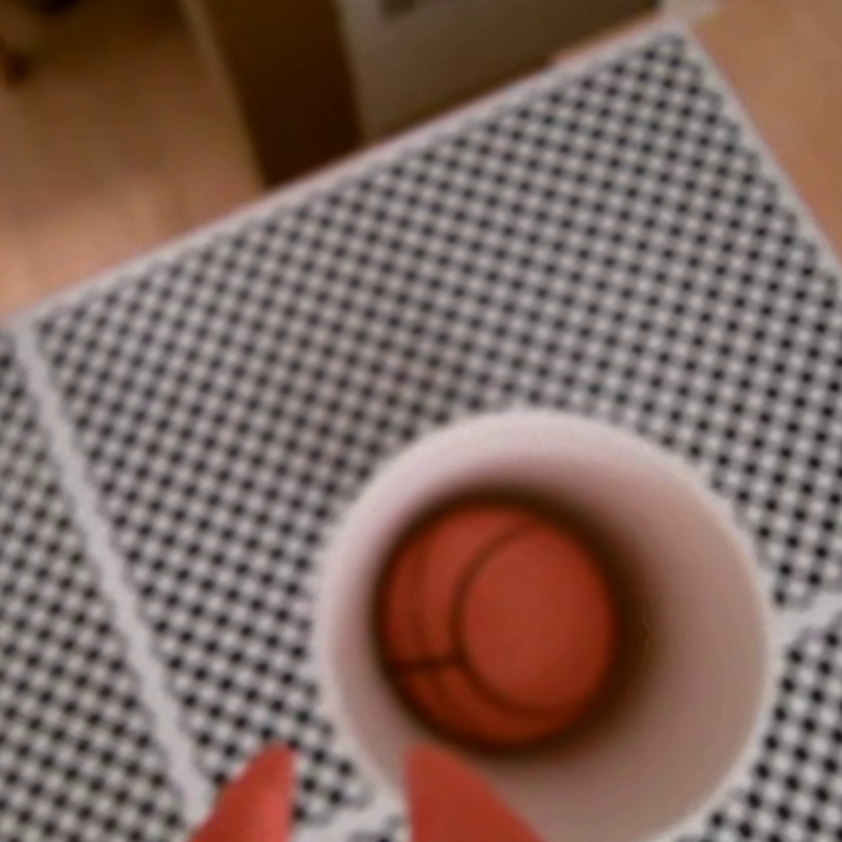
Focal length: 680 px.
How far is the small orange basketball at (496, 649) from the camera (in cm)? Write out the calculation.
True span ~ 6.1 cm
Edge pixels: (496, 498), (496, 748)
Apparent span = 748 - 498 = 250 px
Depth = focal length * true span / apparent span = 680 * 6.1 / 250 = 16.6 cm
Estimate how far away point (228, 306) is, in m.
0.252
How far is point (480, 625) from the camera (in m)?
0.168
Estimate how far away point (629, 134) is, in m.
0.248
